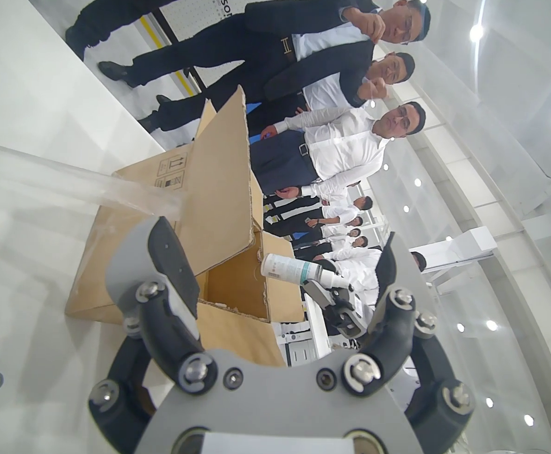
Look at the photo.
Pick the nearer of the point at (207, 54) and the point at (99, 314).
point at (99, 314)

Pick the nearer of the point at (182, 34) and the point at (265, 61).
point at (265, 61)

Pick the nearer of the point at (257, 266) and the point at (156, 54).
point at (257, 266)

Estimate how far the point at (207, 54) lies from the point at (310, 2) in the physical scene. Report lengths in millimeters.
574

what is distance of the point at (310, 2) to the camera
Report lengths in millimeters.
908

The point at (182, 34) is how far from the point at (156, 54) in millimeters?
842

